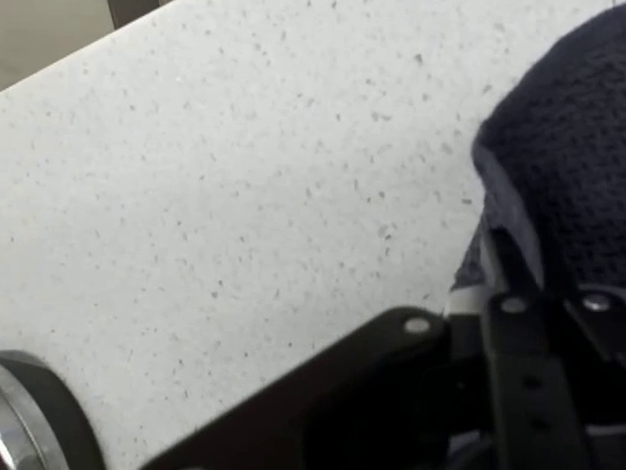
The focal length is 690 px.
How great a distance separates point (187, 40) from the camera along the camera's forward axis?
25.3 cm

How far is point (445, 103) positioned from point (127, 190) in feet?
0.523

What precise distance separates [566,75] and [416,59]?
0.048m

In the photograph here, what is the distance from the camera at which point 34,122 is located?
33.4cm

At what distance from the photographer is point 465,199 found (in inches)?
7.66

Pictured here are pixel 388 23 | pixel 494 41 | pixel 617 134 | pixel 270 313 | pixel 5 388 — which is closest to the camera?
pixel 617 134

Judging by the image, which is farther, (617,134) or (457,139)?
(457,139)

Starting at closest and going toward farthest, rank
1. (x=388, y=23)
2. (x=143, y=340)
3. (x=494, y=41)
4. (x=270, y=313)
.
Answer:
(x=494, y=41) < (x=388, y=23) < (x=270, y=313) < (x=143, y=340)

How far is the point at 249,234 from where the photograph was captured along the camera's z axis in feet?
0.847

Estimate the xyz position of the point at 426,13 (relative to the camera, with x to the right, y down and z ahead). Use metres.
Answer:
(0.032, -0.062, 0.187)

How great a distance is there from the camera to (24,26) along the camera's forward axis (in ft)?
4.368

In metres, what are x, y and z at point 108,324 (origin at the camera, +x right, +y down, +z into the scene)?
(-0.094, 0.041, 0.338)

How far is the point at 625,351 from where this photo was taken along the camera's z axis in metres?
0.102

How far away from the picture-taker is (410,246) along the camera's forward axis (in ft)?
0.696

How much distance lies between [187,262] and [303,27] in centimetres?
11.4

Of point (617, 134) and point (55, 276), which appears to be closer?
point (617, 134)

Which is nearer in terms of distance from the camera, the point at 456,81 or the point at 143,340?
the point at 456,81

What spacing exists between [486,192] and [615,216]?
3.5 centimetres

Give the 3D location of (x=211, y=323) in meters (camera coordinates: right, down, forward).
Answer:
(-0.040, 0.035, 0.287)

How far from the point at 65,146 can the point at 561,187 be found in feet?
0.765

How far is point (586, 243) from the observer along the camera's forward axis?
16.6cm

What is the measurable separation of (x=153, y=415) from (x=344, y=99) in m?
0.190

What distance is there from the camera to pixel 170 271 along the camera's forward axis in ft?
0.969
